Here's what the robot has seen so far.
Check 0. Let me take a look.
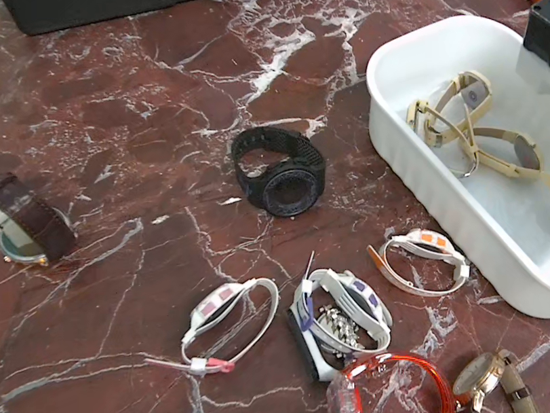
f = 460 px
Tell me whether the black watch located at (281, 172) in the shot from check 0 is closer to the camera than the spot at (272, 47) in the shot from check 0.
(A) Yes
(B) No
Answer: A
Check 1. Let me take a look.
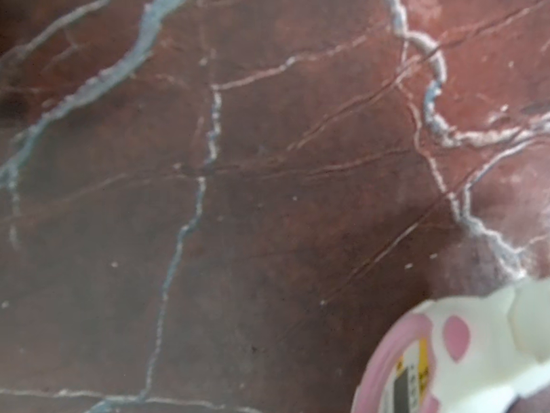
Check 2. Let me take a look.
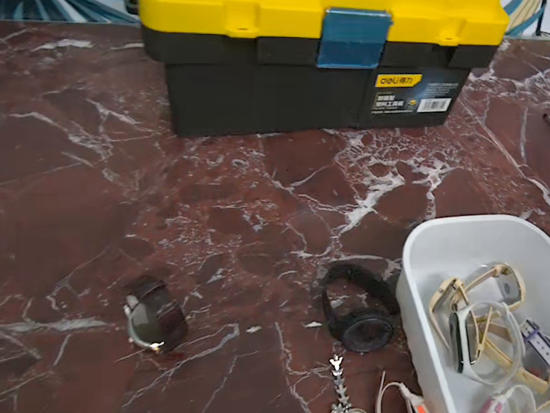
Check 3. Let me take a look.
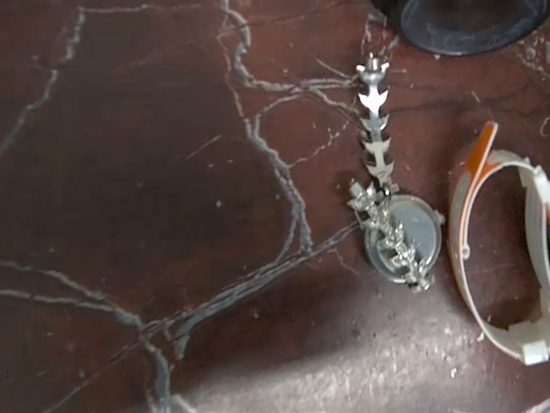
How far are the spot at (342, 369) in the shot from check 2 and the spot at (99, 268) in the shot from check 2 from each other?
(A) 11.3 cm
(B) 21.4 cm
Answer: B
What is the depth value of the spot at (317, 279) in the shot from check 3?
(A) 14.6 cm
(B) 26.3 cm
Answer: A
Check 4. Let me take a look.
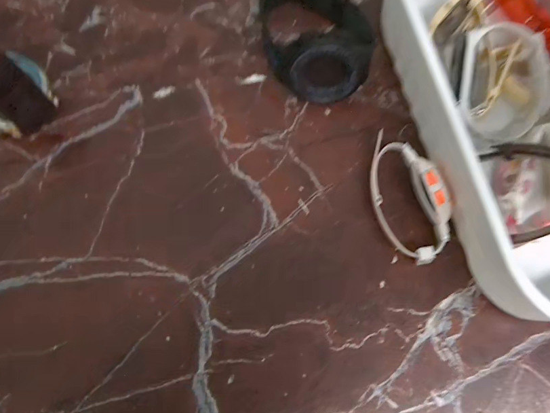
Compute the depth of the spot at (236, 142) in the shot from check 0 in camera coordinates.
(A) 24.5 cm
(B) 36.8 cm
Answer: B
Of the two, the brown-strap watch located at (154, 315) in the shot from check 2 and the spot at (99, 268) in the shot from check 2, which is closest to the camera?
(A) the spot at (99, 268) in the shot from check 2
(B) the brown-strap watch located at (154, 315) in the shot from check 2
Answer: B
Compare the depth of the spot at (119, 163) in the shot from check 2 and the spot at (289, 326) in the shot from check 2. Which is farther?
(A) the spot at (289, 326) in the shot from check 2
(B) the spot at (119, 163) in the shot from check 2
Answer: B
